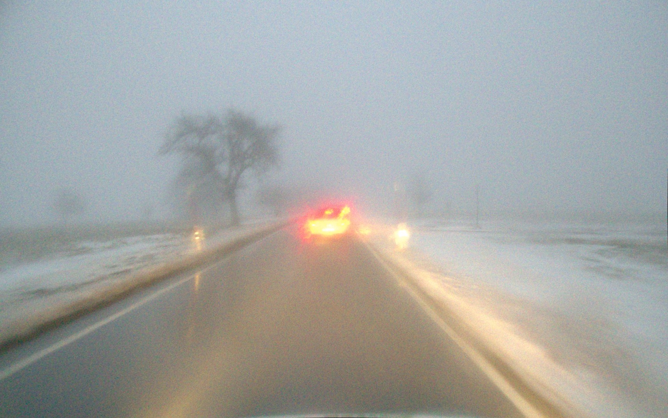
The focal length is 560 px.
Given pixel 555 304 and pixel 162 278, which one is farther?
pixel 162 278

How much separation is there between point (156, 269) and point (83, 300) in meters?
4.90

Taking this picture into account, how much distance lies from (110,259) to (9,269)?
110 inches

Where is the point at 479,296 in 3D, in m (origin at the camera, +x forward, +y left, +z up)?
(9.51, -2.38, -1.47)

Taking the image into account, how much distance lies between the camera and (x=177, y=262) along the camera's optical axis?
14.3 metres

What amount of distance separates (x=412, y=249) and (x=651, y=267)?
7074 millimetres

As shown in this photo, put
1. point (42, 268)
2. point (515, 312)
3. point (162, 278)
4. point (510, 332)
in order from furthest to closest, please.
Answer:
point (42, 268) > point (162, 278) > point (515, 312) > point (510, 332)

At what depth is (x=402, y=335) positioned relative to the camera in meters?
6.79

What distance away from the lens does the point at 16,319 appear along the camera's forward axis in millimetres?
6866

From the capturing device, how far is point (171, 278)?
12.0 meters

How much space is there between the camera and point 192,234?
2908cm

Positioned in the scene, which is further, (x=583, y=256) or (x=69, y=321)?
(x=583, y=256)

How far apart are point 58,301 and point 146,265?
647 centimetres

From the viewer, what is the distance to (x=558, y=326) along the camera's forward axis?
7255mm

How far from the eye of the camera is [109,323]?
733 cm

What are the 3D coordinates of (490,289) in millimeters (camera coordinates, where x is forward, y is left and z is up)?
(10578, -2847, -1503)

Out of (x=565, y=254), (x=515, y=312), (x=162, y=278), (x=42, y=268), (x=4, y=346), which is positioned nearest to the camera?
(x=4, y=346)

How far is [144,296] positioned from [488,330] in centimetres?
584

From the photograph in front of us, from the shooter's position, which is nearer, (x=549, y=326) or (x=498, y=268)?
(x=549, y=326)

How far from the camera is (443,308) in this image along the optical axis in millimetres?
8785

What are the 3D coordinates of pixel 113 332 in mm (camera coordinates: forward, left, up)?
(7135, 2872, -1532)

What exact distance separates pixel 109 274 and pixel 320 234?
12178mm

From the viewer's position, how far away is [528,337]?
22.2 feet
